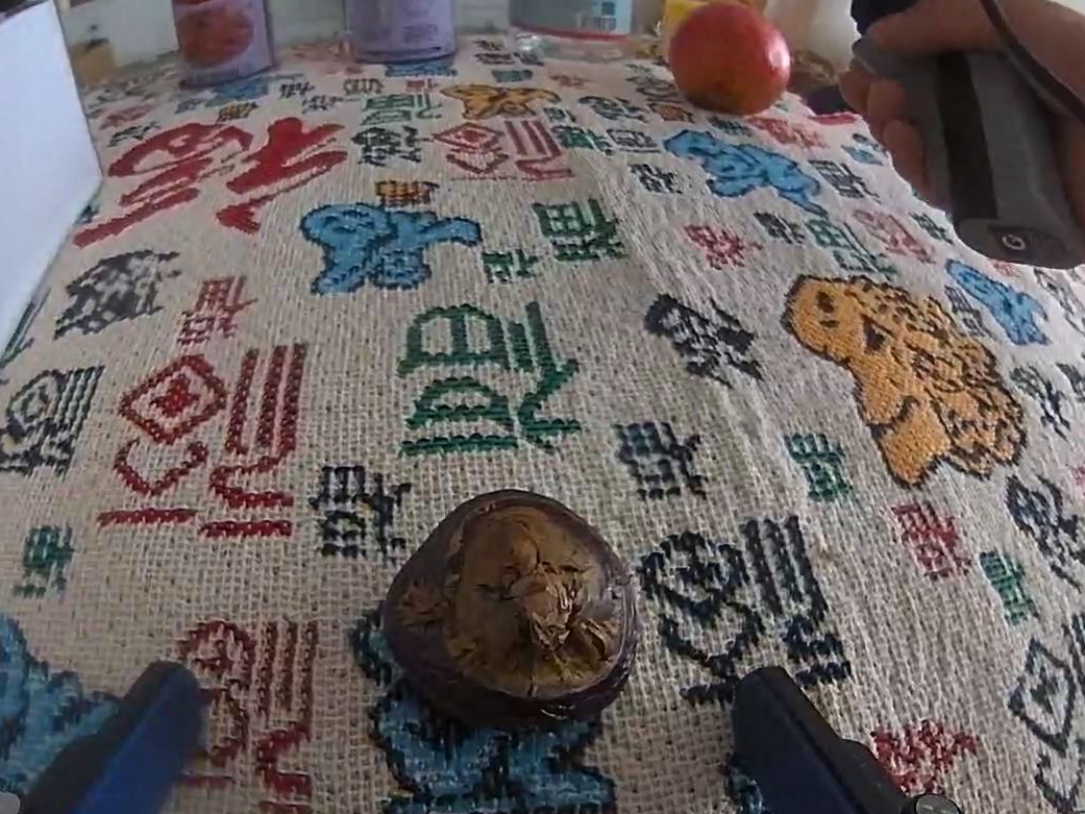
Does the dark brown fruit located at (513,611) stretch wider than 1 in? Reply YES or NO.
YES
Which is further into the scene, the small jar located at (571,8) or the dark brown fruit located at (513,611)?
the small jar
